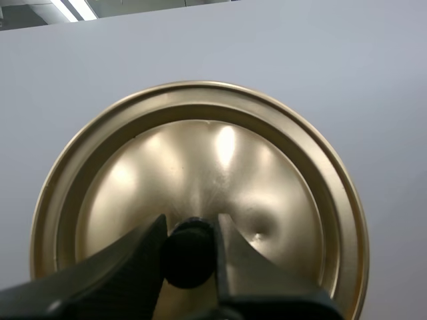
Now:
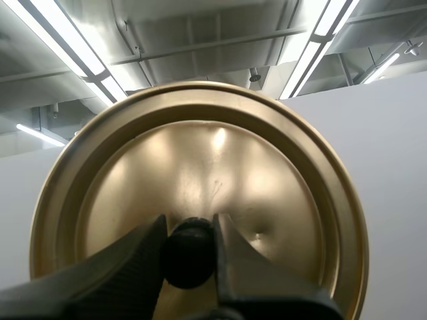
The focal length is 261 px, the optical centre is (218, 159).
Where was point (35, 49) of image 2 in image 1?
out of view
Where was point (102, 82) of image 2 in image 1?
out of view
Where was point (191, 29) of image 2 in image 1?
out of view
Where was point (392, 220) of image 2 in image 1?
[363, 141]
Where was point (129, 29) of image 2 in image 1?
out of view
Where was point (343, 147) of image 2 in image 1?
[327, 60]
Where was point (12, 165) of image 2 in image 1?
out of view
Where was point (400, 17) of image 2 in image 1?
out of view
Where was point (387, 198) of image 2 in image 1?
[362, 119]
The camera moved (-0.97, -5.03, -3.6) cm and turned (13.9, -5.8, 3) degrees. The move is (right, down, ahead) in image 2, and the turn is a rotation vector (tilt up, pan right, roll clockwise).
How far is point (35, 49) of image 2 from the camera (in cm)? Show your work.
Match in image 1: out of view, so can't triangulate
Depth ≈ 201.7 cm
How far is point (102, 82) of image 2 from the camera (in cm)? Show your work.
Match in image 1: out of view, so can't triangulate
Depth ≈ 229.1 cm
